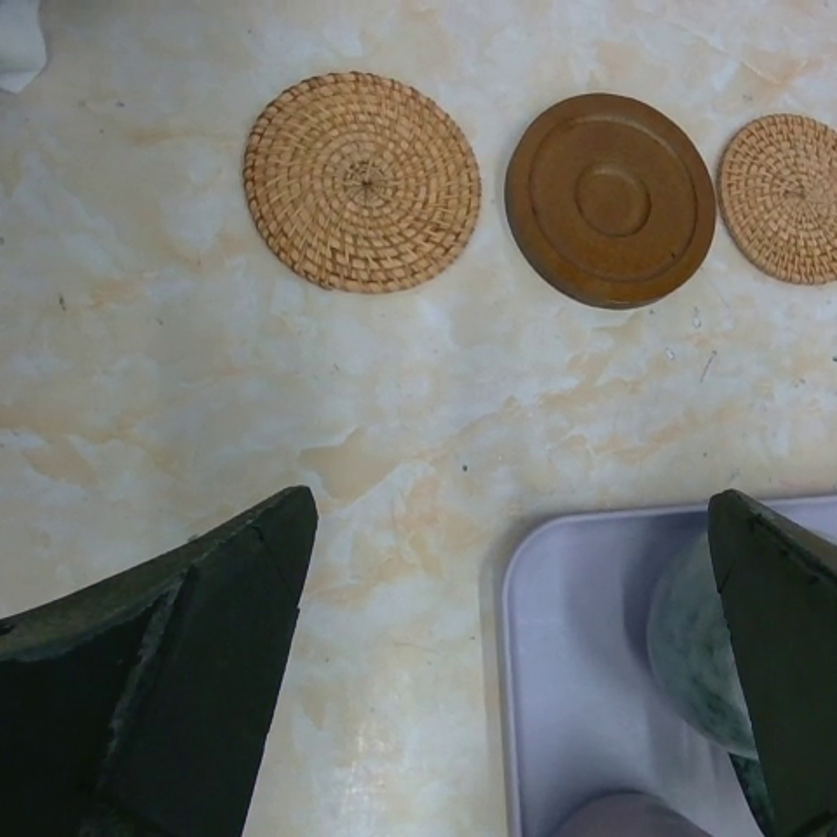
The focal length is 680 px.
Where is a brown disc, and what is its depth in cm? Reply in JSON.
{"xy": [609, 183], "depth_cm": 33.8}
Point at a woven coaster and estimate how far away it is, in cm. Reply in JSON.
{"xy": [361, 173], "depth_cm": 31.1}
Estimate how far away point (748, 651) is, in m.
0.124
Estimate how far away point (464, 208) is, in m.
0.321
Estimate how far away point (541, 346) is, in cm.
32.6
